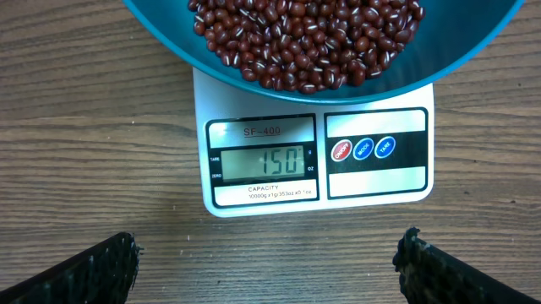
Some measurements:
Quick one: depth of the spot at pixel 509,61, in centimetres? 20.4 cm.
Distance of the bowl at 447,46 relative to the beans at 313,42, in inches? 2.3 in.
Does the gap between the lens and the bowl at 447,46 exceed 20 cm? No.
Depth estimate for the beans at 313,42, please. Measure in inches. 5.4 in.
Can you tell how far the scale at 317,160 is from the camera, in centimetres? 17.6 cm.
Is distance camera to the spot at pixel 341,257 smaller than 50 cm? Yes.
